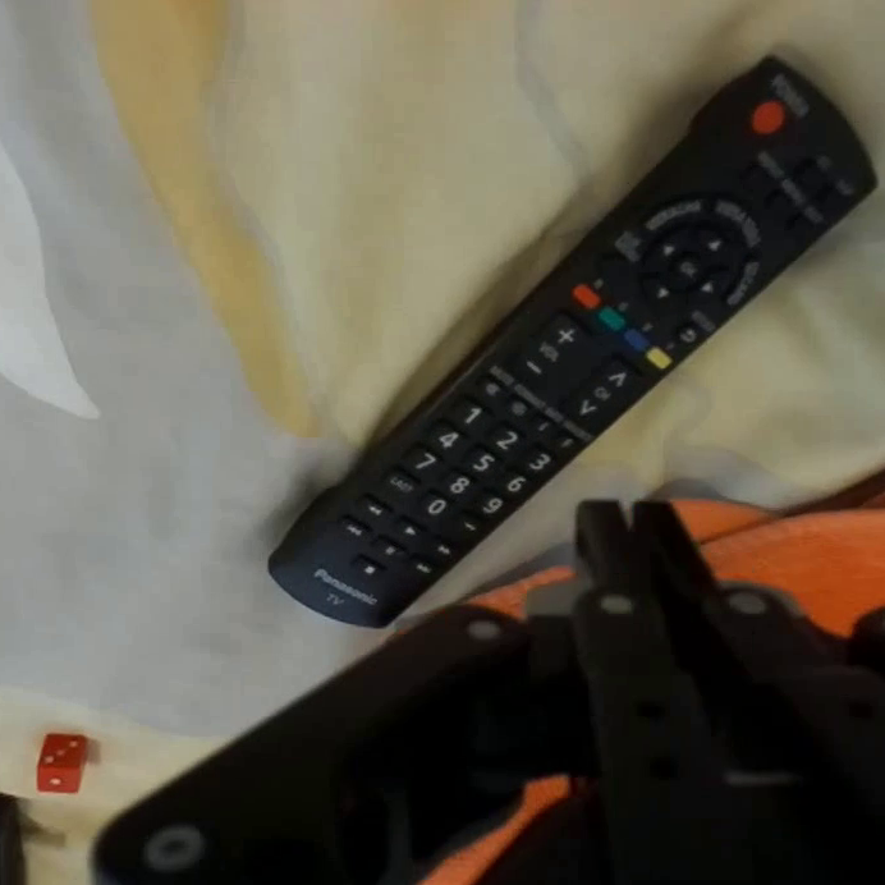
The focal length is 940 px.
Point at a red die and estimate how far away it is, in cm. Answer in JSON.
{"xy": [60, 761], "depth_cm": 35.2}
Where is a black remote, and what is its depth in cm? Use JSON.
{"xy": [510, 397], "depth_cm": 27.5}
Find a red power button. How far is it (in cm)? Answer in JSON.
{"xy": [767, 117], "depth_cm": 23.4}
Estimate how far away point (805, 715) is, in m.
0.096
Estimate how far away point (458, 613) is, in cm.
12.2
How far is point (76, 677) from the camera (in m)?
0.345
